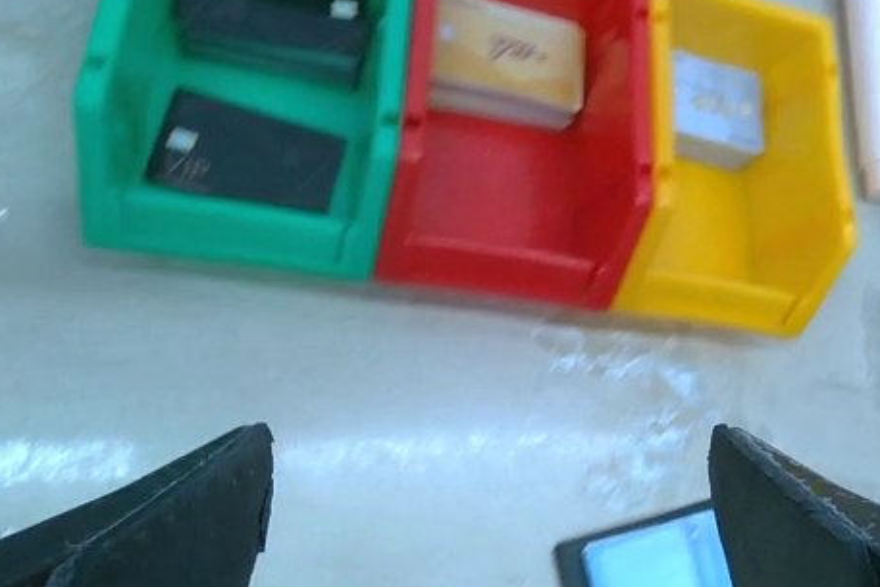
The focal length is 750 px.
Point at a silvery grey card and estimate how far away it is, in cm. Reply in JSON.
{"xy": [719, 110], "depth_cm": 44.6}
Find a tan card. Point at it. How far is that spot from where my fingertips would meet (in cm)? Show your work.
Where the fingertips would meet: at (488, 440), depth ~ 14.8 cm
Tan card: at (507, 58), depth ~ 40.4 cm
Ahead = object depth - fingertip depth = 40.4 - 14.8 = 25.6 cm
Right of the fingertips ~ -0.4 cm
Down from the fingertips ~ -16.3 cm
Straight-line distance = sqrt(ahead**2 + right**2 + down**2) = sqrt(25.6**2 + (-0.4)**2 + (-16.3)**2) = 30.4 cm
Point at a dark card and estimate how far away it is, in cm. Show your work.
Pixel: (249, 151)
Edges: (162, 135), (334, 184)
Size in pixels = sqrt((334 - 162)**2 + (184 - 135)**2) = 179 px
True size ~ 8.2 cm
Depth = focal length * true size / size in pixels = 750 * 8.2 / 179 = 34.4 cm
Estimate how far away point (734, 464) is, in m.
0.131
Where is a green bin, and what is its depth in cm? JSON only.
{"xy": [112, 79], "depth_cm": 28.3}
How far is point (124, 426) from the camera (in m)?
0.324
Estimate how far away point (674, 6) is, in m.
0.407
